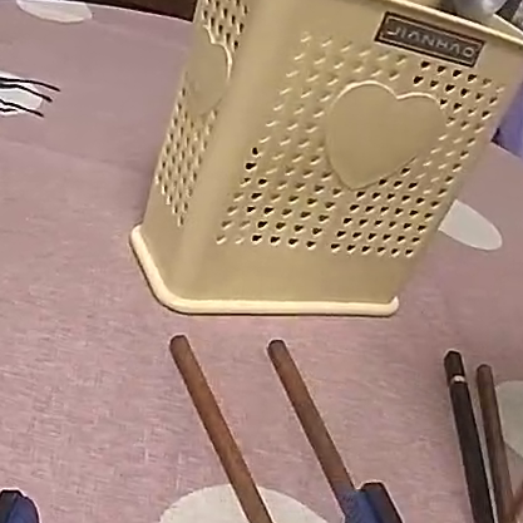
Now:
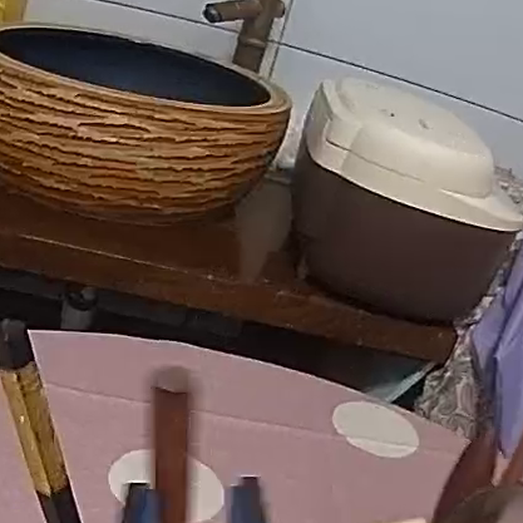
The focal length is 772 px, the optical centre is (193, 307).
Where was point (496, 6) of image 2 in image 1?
out of view
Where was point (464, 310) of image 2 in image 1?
hidden
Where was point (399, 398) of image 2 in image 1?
hidden
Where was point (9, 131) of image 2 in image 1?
out of view
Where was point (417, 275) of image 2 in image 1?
hidden
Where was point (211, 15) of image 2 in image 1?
out of view
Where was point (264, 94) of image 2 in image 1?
out of view
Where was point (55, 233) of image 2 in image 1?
out of view
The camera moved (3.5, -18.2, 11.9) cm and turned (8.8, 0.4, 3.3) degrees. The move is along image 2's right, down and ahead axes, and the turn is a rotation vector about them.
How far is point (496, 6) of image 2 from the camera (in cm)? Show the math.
Same point in image 1: out of view, so can't triangulate
Estimated depth ≈ 106.9 cm
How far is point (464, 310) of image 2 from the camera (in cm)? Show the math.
Same point in image 1: hidden, so can't triangulate
Estimated depth ≈ 78.4 cm
